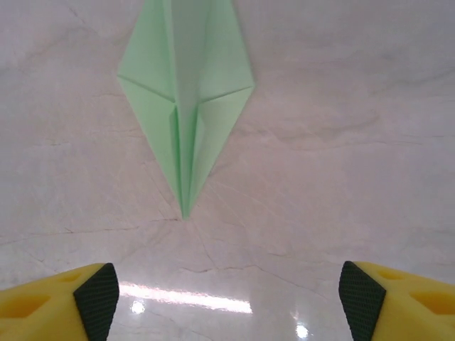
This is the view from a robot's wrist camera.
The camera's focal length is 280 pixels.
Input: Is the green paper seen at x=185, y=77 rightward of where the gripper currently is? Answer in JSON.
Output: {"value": false}
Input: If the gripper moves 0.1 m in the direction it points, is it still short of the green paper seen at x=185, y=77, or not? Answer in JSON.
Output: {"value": true}
